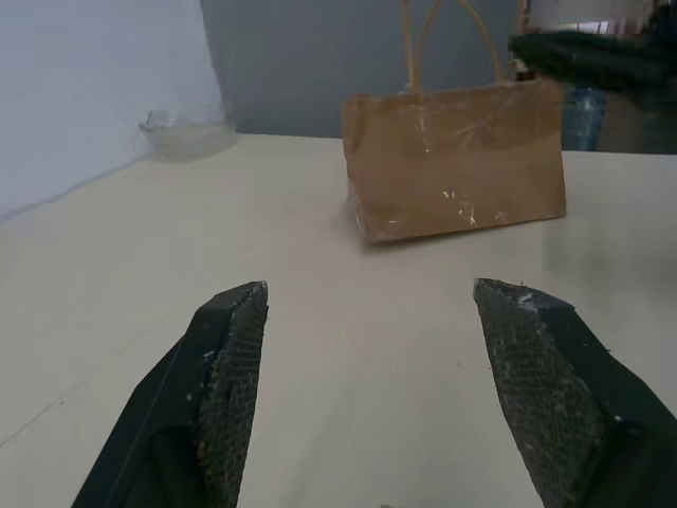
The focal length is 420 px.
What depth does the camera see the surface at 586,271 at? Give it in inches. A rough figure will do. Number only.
13
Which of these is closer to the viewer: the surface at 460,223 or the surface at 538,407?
surface at 538,407
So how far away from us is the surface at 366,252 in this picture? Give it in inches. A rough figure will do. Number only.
16
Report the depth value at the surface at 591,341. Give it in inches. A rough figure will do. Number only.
3
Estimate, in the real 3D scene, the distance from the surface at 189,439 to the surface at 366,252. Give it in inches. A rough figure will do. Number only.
13
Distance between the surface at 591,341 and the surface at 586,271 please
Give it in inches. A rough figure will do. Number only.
12
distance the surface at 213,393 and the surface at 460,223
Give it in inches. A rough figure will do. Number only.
14
